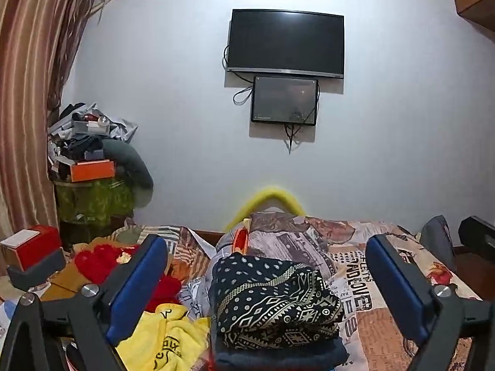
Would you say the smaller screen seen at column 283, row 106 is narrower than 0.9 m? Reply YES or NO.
YES.
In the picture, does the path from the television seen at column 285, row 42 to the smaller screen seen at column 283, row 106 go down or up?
down
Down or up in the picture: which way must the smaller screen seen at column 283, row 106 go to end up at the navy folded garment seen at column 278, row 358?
down
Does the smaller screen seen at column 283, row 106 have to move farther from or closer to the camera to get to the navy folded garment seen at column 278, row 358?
closer
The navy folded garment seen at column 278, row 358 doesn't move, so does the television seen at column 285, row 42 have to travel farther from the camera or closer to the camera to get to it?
closer
